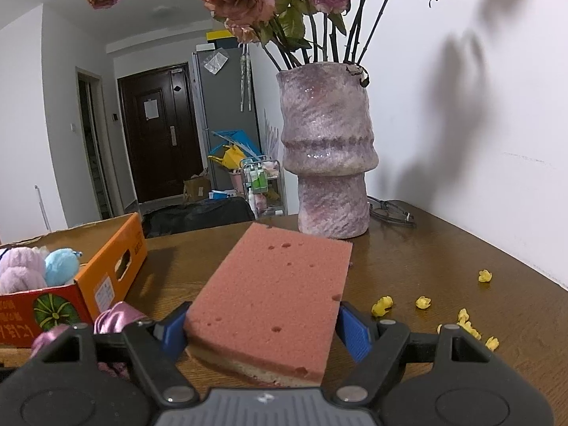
A curtain is raised over the photo from its bottom edge. Which of the tall purple vase or the pink sponge gets covered first?
the pink sponge
If the camera's near clipping plane were pushed steadily outward, which of the tall purple vase or the pink sponge would get clipped first?
the pink sponge
